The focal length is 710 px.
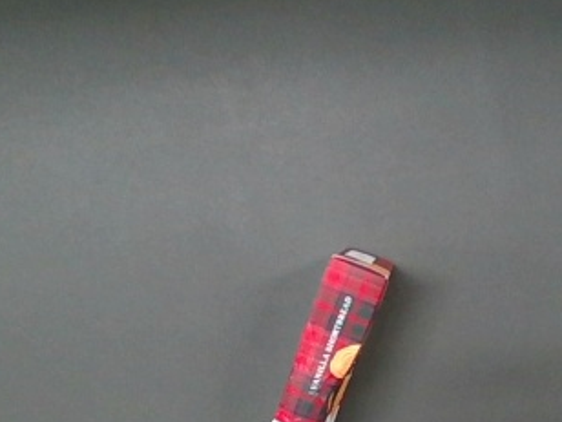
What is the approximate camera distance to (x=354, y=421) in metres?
0.57

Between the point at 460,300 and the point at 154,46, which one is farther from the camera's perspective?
the point at 154,46

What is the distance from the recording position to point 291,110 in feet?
1.89

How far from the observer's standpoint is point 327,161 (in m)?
0.57

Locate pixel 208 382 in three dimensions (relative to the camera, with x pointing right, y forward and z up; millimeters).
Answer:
(-59, 587, -143)

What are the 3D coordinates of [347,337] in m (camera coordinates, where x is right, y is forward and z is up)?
(0.047, 0.487, -0.088)

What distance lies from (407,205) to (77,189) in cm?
26.9

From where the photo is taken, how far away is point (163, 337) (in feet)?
1.94

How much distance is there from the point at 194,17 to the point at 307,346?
10.94 inches

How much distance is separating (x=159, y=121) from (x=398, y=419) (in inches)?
12.17

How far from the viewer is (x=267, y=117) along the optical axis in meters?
0.58

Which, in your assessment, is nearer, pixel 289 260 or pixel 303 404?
pixel 303 404

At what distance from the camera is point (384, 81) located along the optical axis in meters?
0.56

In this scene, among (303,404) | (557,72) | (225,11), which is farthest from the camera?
(225,11)

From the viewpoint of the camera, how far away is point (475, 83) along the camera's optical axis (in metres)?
0.55

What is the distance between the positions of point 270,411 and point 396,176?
21.9 cm

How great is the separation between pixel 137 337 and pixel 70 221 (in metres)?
0.11

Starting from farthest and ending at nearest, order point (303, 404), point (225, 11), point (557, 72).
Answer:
point (225, 11)
point (557, 72)
point (303, 404)

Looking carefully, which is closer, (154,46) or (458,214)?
(458,214)

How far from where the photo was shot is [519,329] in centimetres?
54.5

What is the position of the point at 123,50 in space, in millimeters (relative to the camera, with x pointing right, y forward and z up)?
(-123, 600, 126)

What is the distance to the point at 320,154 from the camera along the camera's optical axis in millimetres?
573

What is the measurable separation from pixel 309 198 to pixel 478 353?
0.609ft
